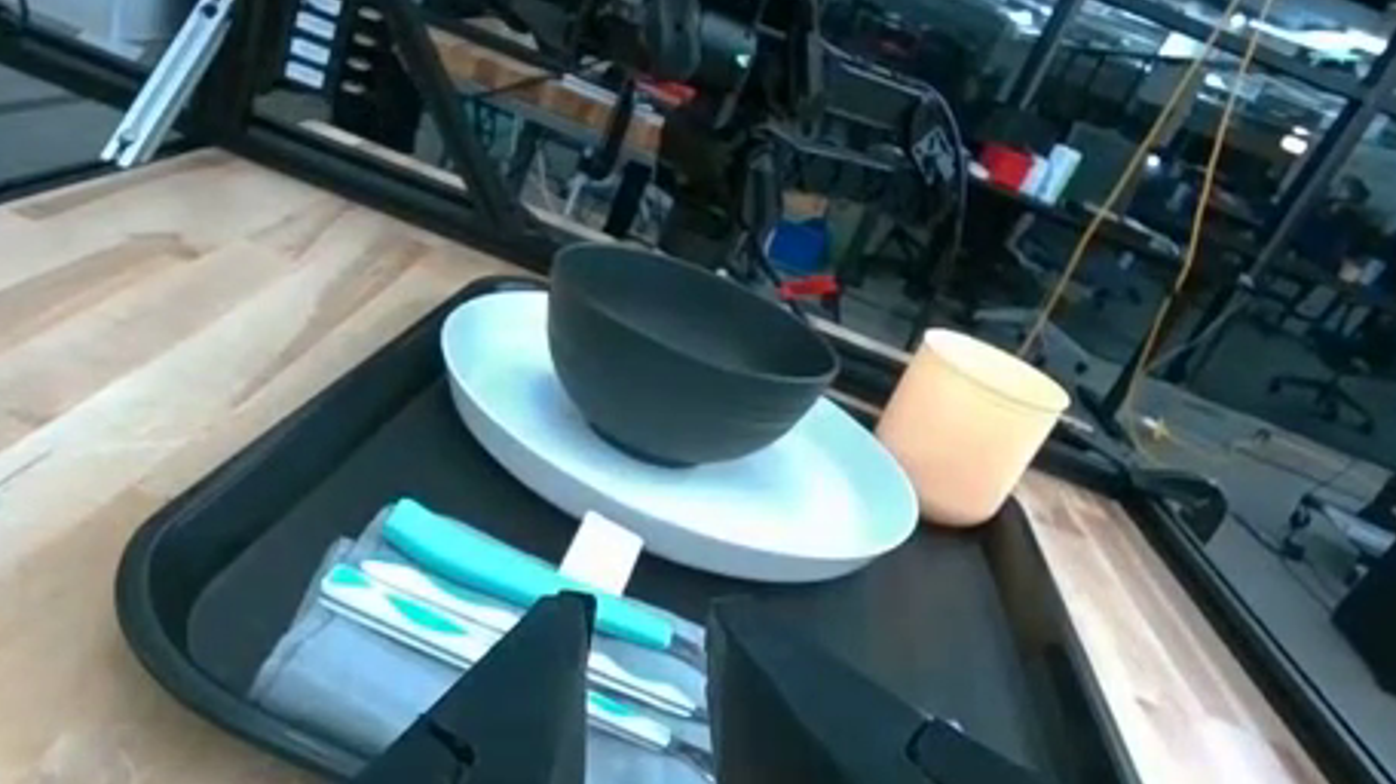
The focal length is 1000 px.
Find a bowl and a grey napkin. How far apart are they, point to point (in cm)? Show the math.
Bowl: at (696, 372), depth ~ 43.0 cm
Grey napkin: at (350, 684), depth ~ 28.8 cm
Offset in the image plane ~ 15.8 cm
Depth offset = 43.0 - 28.8 = 14.2 cm
Straight-line distance = sqrt(offset in the image plane**2 + depth offset**2) = sqrt(15.8**2 + 14.2**2) = 21.2 cm
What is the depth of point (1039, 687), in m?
0.442
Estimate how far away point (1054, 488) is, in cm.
70.5
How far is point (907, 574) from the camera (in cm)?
50.5
